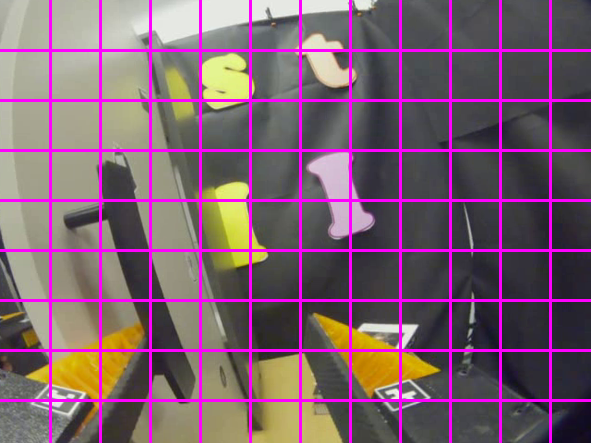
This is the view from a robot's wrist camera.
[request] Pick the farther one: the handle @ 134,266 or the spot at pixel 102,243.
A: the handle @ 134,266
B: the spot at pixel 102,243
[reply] B
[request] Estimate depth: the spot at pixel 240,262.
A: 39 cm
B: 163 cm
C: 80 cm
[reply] C
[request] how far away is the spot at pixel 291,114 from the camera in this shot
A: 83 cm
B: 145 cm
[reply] A
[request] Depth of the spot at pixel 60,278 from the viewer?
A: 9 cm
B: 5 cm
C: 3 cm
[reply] A
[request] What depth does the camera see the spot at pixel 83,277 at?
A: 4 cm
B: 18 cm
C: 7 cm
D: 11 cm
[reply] D
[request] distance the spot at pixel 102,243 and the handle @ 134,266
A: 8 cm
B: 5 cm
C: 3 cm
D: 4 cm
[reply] B
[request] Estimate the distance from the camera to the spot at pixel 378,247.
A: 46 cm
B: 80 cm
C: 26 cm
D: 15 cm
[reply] B
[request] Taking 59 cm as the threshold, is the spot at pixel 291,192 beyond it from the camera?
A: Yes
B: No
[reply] A
